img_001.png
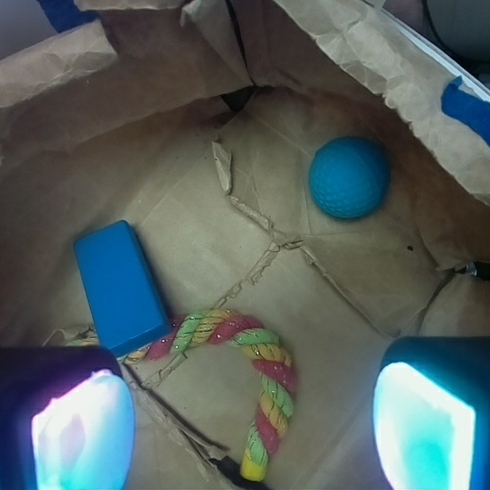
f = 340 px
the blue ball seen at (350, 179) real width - 39 mm
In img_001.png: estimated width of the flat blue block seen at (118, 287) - 31 mm
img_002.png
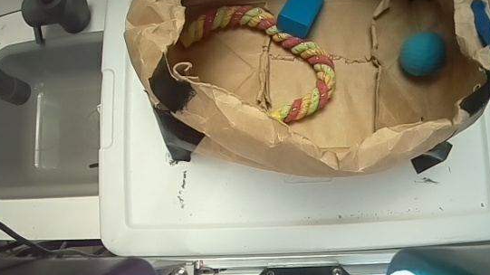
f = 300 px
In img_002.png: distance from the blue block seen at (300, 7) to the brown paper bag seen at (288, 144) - 176 mm
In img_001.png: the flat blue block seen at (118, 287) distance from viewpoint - 154 mm
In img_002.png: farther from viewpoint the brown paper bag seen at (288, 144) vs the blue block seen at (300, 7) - the blue block
